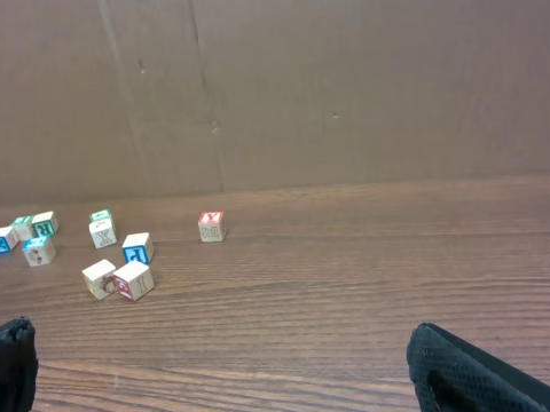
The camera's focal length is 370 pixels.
**Question:** right of the claw: the small white letter cube at (99, 274)? True or false?
**Answer:** False.

**Question:** How far forward of the tool tip is the small white letter cube at (99, 274), along the tool axis? Round it. Spell it out.
**Answer:** Eleven inches.

